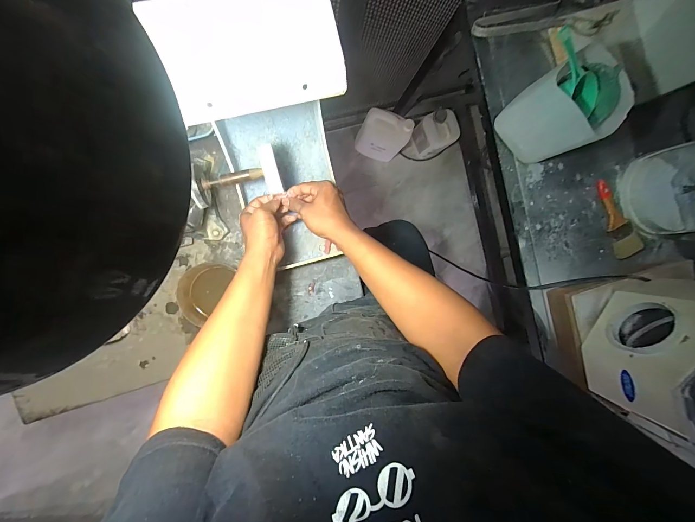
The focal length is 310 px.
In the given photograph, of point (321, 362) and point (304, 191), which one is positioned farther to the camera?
point (304, 191)

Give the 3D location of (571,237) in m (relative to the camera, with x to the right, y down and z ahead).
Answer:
(0.547, -0.056, 0.746)

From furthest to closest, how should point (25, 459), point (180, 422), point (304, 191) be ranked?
point (25, 459) → point (304, 191) → point (180, 422)

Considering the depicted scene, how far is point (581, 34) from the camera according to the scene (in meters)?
0.667

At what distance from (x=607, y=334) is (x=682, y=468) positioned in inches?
19.56

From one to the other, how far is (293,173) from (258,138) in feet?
0.306

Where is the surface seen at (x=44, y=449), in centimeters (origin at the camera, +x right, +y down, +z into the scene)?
(-117.6, 73.2, 118.6)

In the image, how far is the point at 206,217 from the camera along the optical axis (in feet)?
1.935

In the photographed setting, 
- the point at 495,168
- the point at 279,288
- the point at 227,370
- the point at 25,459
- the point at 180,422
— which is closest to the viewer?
the point at 180,422

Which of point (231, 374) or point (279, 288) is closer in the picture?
point (231, 374)

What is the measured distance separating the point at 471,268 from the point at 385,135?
2.406 ft

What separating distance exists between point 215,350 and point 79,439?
1.416 meters

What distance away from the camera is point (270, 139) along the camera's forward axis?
0.609 metres

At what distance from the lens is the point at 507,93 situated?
0.690 metres

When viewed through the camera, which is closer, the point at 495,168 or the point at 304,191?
the point at 304,191

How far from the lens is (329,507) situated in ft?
0.738

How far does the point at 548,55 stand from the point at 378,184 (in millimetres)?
758

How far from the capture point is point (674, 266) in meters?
0.715

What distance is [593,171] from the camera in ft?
2.416

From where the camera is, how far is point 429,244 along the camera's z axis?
1458 millimetres

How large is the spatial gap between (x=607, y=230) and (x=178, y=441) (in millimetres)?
960

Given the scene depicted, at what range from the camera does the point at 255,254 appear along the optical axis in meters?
0.470

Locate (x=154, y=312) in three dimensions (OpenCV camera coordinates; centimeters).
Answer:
(-38.8, 10.4, 61.3)
